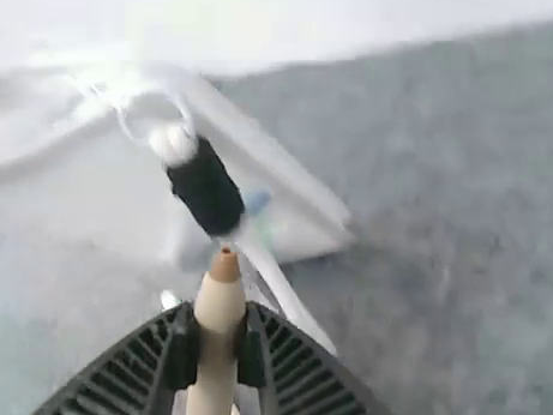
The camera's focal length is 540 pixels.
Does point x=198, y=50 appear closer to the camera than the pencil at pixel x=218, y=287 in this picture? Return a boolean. False
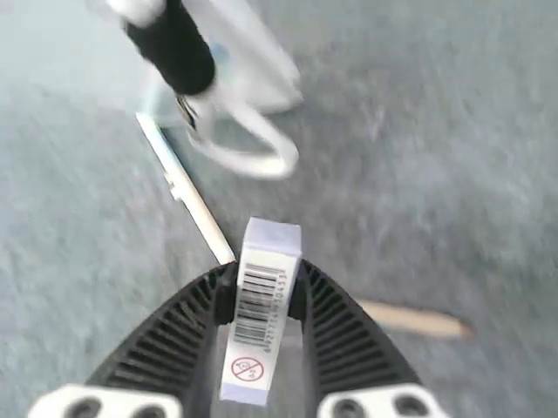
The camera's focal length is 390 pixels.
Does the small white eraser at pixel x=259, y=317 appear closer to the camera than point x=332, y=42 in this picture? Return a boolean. True
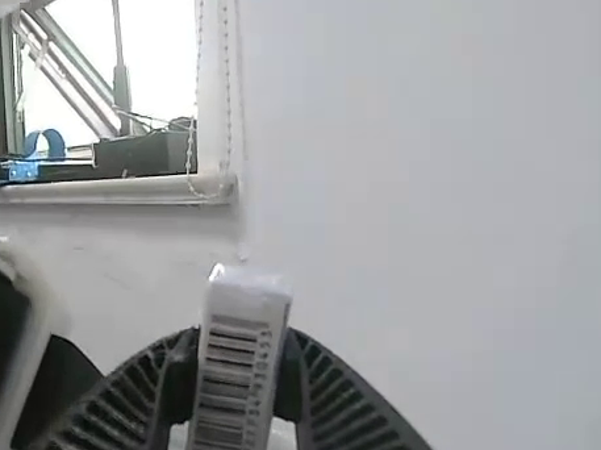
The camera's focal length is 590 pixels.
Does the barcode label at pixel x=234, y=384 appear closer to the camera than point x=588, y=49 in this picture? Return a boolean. True
